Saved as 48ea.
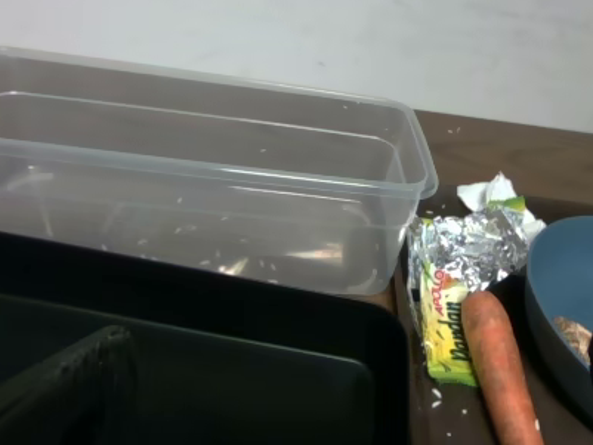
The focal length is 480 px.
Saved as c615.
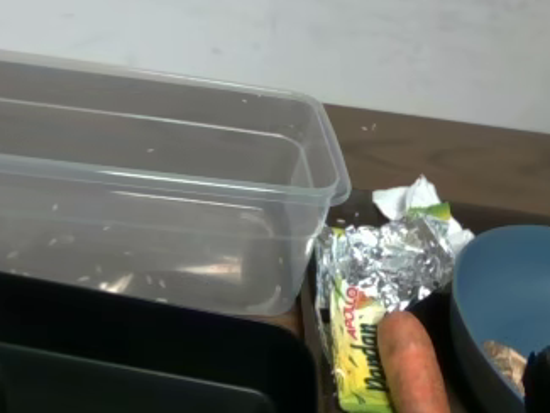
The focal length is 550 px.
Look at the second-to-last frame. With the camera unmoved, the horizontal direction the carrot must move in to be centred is left.
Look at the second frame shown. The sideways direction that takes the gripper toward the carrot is right.
